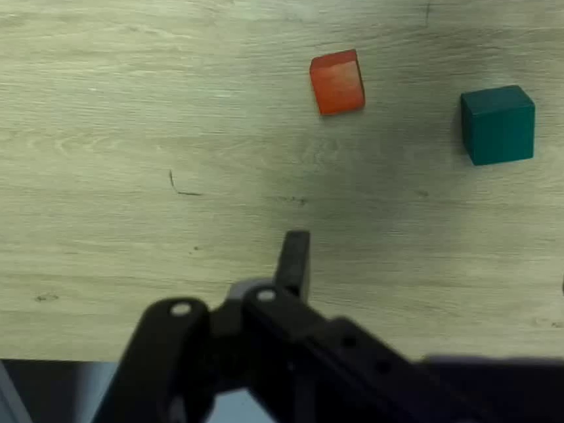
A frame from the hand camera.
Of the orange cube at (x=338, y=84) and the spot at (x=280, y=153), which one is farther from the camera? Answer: The spot at (x=280, y=153)
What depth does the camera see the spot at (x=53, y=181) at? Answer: 51.2 cm
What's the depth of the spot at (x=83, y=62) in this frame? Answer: 43.9 cm
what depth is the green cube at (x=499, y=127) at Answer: 37.1 cm
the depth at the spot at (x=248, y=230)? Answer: 51.5 cm
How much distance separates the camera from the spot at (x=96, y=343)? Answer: 63.7 cm
